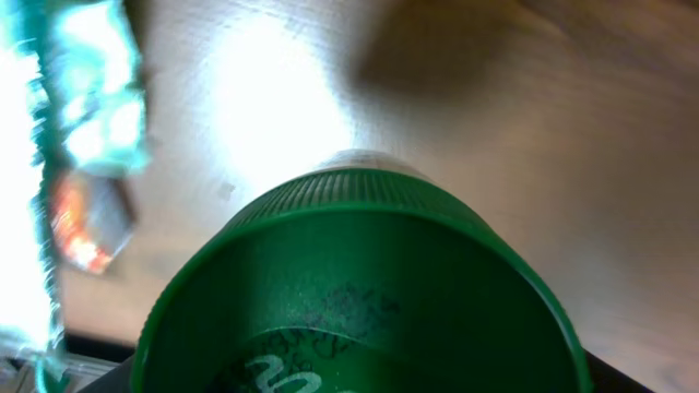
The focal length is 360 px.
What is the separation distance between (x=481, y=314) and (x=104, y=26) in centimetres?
16.0

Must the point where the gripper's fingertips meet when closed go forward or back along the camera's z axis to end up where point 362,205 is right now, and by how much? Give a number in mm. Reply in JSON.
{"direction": "back", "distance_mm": 35}

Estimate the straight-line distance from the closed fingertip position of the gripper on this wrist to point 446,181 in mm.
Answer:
113

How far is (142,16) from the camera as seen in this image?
0.14 metres

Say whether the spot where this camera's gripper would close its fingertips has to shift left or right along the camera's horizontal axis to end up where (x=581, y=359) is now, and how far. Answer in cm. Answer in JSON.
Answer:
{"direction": "right", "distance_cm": 3.7}

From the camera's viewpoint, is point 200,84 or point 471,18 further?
point 200,84

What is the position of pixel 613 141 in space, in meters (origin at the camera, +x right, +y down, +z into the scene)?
(0.122, -0.025, 0.161)

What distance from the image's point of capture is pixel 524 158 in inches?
6.74

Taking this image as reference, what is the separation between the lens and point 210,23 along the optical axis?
0.14m

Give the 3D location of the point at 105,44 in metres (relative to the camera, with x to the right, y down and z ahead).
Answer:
(-0.094, -0.059, 0.136)

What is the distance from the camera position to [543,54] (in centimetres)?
13.9

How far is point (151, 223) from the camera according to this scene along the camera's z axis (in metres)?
0.23

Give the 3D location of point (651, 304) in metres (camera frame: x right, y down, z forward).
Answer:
(0.203, 0.073, 0.234)

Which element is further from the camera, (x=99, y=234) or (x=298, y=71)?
(x=99, y=234)

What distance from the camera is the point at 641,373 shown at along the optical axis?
294 mm

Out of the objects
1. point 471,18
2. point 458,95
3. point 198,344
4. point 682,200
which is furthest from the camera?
point 682,200

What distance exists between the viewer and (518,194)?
0.19m

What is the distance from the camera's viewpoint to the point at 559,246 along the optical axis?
0.681 feet

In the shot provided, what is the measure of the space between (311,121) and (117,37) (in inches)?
3.30

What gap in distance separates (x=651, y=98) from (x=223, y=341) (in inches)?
7.24

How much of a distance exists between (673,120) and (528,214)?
73mm

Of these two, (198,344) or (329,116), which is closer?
(198,344)

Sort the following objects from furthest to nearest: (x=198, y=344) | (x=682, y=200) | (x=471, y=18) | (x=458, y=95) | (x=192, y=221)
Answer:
(x=192, y=221) > (x=682, y=200) > (x=458, y=95) > (x=471, y=18) > (x=198, y=344)

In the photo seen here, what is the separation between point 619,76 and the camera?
0.465 ft

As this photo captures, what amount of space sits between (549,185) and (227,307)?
0.545 ft

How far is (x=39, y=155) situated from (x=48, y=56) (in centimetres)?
4.2

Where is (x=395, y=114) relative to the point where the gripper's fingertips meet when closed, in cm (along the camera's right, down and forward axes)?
(2.3, -7.2, 6.8)
